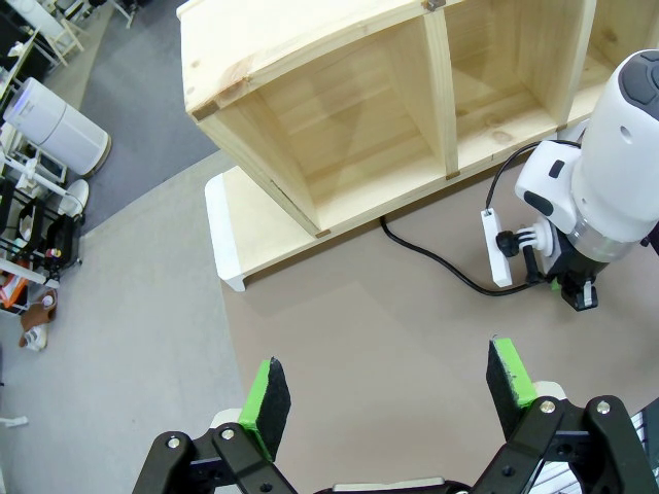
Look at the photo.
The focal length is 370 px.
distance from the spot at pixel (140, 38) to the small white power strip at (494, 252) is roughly 12 feet
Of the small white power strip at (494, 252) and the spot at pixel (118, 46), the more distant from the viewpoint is the spot at pixel (118, 46).
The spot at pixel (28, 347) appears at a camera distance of 6 feet.
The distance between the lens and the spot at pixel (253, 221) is 2 feet.
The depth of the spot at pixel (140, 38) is 9 feet.
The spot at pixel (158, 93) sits 7 feet from the camera.
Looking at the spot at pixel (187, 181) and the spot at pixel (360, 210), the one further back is the spot at pixel (187, 181).
